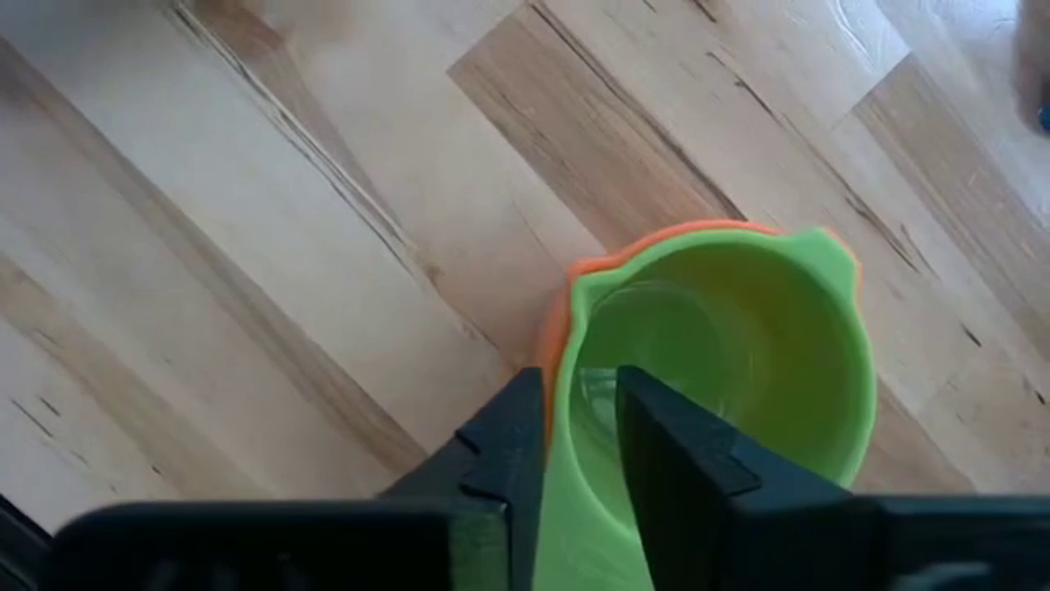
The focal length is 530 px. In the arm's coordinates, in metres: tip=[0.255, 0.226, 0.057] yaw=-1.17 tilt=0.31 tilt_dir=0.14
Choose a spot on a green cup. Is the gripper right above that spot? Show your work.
Green cup: at (724, 311)
Spot straight below the gripper: (580, 380)
Offset right in the picture ≈ 0.053 m
Offset up in the picture ≈ 0.011 m
Picture right, in the arm's axes = (cos(yaw), sin(yaw)) = (cos(-1.17), sin(-1.17)) = (0.390, -0.921)
Picture up, in the arm's axes = (-sin(yaw), cos(yaw)) = (0.921, 0.390)
Move = offset right × picture right + offset up × picture up = 0.053 × (0.390, -0.921) + 0.011 × (0.921, 0.390) = (0.031, -0.045) m
Goal = tip + move = (0.255, 0.226) + (0.031, -0.045) = (0.286, 0.181) m
Length of the move = √(0.031² + (-0.045)²) = 0.055 m
Lined up (within 0.02 m)? 0.055 ≥ 0.02, so no
